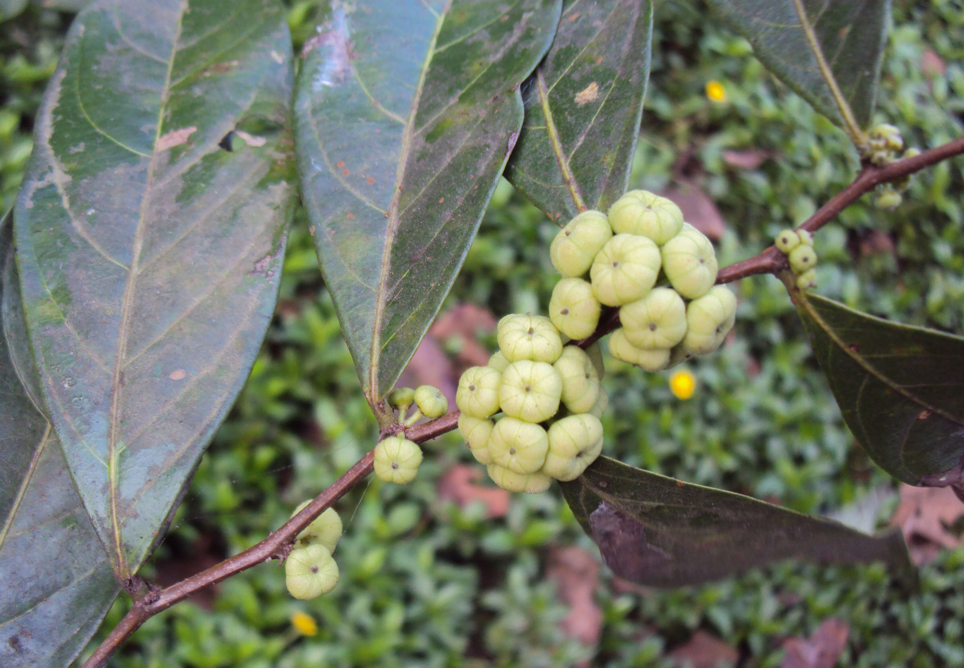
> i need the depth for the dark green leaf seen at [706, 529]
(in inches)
Roughly 5.6 inches.
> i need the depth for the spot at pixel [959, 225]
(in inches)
Roughly 21.9 inches.
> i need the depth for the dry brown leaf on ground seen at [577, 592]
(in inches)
Roughly 16.2 inches.
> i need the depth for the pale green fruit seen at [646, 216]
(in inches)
Roughly 5.7 inches.
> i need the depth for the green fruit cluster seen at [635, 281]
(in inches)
Roughly 5.5 inches.
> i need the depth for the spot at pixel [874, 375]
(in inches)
Roughly 5.7 inches.
